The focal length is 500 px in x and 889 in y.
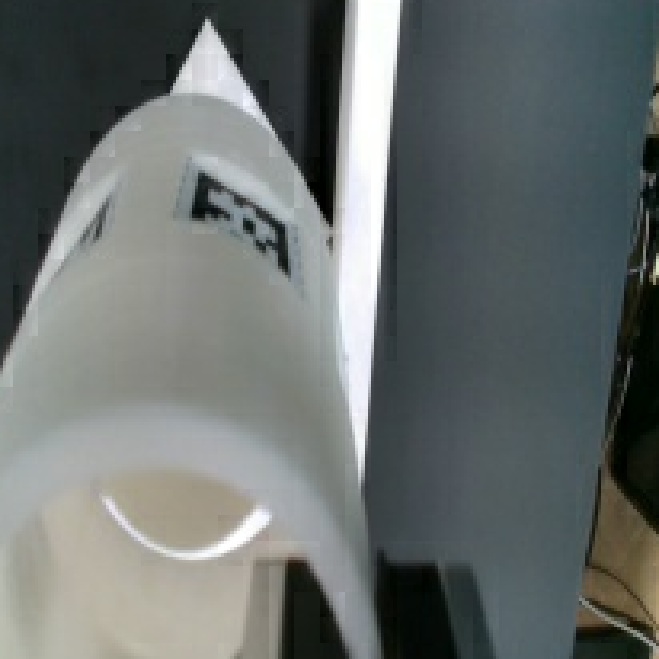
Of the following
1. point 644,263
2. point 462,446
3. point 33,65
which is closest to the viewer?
point 33,65

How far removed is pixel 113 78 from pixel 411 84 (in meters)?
0.15

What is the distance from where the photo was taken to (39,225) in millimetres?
254

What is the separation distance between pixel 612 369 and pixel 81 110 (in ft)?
1.04

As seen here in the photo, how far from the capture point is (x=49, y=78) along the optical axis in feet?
0.81

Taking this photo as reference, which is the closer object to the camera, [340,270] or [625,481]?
[340,270]

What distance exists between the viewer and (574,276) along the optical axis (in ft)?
1.00

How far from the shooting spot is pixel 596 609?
1.11m

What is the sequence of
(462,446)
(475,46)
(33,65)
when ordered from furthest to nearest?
(462,446) > (475,46) > (33,65)

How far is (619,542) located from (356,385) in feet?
3.58

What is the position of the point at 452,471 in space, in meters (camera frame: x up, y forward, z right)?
(-0.049, 0.311, 0.076)

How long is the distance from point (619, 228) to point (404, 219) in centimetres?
13.3

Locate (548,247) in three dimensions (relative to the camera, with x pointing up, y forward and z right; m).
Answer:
(0.027, 0.300, 0.129)

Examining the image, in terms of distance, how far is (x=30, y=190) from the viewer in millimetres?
251

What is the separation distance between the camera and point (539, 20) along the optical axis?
0.915 feet

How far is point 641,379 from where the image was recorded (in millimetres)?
1051

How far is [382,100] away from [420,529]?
154 mm

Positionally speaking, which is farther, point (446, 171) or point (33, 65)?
point (446, 171)

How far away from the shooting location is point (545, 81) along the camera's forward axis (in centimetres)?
28.5

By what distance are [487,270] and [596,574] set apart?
40.02 inches

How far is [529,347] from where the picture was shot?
307 millimetres

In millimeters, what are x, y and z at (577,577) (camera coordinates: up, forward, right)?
(-93, 339, 165)

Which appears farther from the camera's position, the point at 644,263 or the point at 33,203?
the point at 644,263
